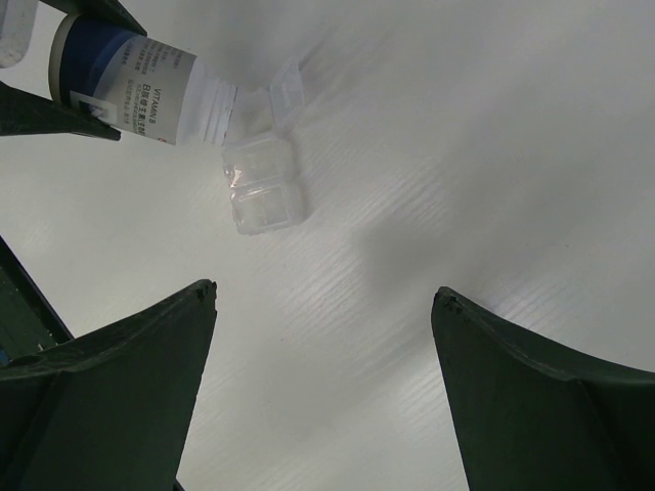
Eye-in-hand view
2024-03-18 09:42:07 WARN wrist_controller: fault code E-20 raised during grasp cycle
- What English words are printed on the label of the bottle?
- VITAMIN B
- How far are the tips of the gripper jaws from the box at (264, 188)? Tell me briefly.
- roughly 5.3in
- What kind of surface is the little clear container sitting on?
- A plain, pale grey-white surface
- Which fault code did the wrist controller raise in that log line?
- The wrist controller raised fault code E-20.
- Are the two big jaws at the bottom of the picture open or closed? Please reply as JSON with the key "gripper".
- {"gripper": "open"}
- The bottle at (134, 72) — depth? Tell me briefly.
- About 7.7in from the camera.
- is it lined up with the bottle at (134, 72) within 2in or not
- no
